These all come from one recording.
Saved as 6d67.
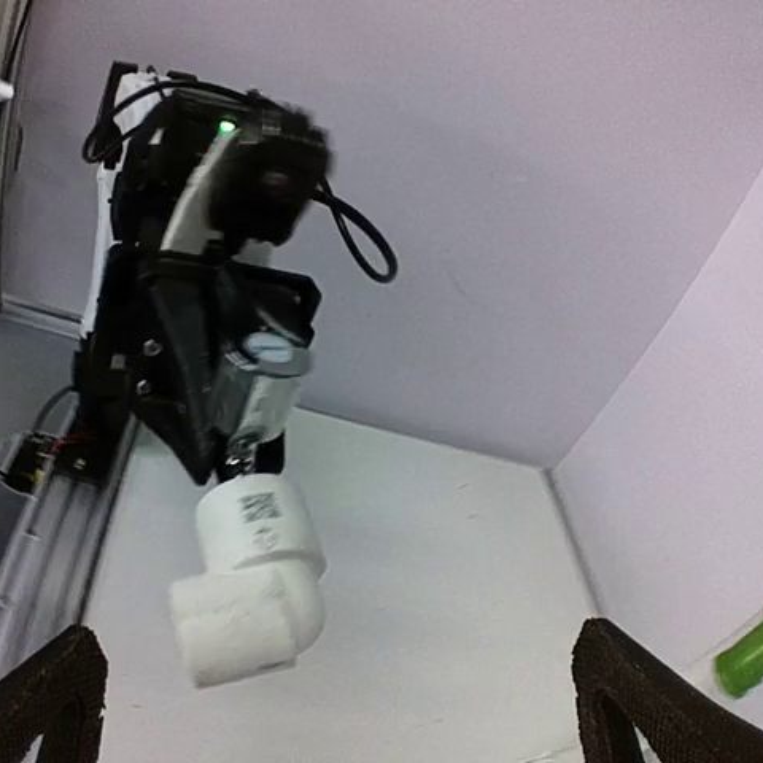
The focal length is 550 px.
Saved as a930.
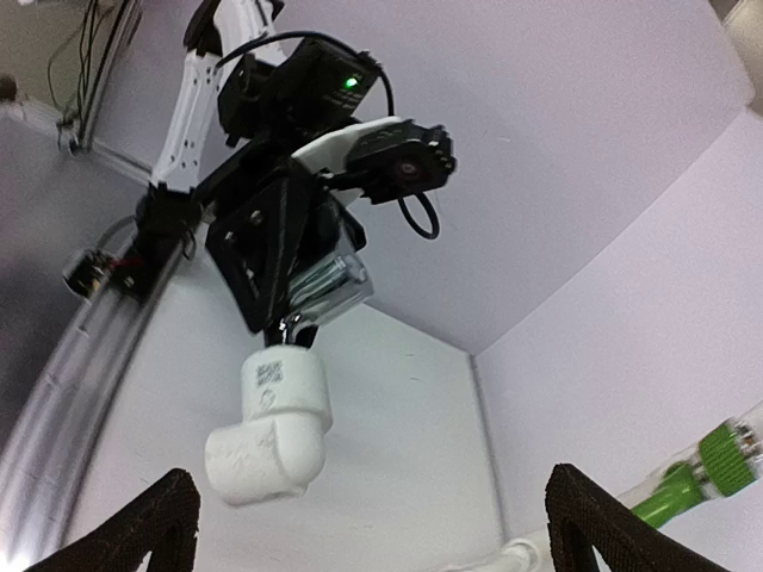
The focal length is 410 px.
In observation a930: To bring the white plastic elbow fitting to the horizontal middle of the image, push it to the right.
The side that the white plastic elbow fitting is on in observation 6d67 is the left.
